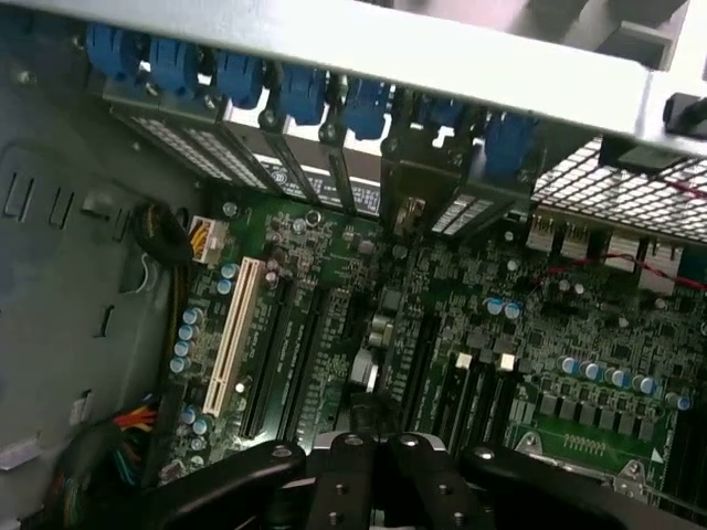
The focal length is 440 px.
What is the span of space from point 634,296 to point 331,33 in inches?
8.62

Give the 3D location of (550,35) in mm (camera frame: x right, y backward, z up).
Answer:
(120, -261, 142)

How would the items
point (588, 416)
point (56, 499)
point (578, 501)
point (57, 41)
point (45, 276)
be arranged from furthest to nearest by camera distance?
1. point (588, 416)
2. point (56, 499)
3. point (45, 276)
4. point (57, 41)
5. point (578, 501)

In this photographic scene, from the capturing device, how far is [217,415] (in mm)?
228

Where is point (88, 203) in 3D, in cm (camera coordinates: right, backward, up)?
(-9.8, -16.0, 2.5)

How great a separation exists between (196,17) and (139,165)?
0.338ft

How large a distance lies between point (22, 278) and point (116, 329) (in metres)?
0.064

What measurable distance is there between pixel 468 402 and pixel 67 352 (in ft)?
0.620

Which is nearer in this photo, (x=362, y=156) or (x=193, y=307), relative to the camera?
(x=362, y=156)

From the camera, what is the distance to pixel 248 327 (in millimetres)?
240

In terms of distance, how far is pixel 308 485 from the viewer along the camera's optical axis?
0.316ft

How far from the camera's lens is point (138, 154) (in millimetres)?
181

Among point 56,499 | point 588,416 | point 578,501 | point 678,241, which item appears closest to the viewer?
point 578,501

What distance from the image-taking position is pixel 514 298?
23.7cm

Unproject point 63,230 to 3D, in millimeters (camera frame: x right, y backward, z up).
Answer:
(-102, -151, 14)

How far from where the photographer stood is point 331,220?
0.805 feet

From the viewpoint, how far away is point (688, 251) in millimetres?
215

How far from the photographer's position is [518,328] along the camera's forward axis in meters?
0.236

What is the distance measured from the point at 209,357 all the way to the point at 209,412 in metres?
0.030

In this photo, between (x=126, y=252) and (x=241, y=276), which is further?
(x=241, y=276)

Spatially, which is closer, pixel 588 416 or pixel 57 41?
pixel 57 41

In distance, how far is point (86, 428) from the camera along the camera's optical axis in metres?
0.190

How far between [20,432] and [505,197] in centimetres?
18.9
